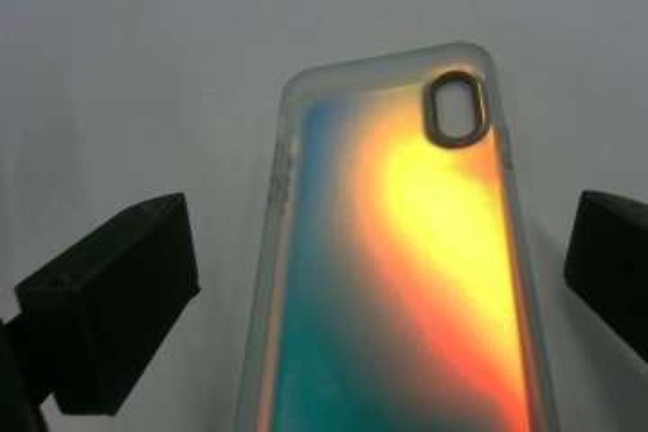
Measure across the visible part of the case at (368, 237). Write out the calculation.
Physical size ≈ 8.0 cm
Edge pixels: (261, 237), (524, 237)
Apparent size = 524 - 261 = 263 px
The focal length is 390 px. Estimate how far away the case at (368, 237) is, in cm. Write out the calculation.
Distance = focal length × physical size / apparent size = 390 × 8.0 / 263 = 11.9 cm
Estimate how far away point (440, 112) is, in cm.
13.7
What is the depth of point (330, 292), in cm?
11.4
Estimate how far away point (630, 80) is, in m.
0.127
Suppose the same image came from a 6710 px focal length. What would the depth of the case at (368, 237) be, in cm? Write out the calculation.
Distance = focal length × physical size / apparent size = 6710 × 8.0 / 263 = 204.1 cm
